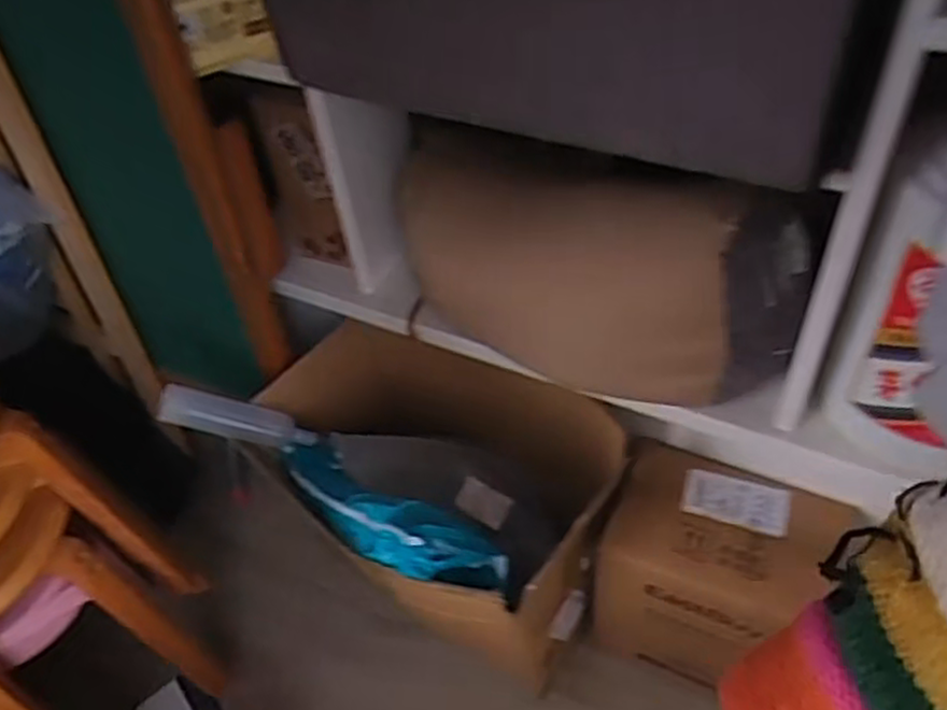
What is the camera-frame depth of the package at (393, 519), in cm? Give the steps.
Opposite edges: (282, 462), (505, 585)
Real span across the view ≈ 33.3 cm
Span in pixels = sqrt((505 - 282)^2 + (585 - 462)^2) = 255 px
Focal length ≈ 780 px
Depth = focal length * real span / span in pixels = 780 * 33.3 / 255 = 101.9 cm
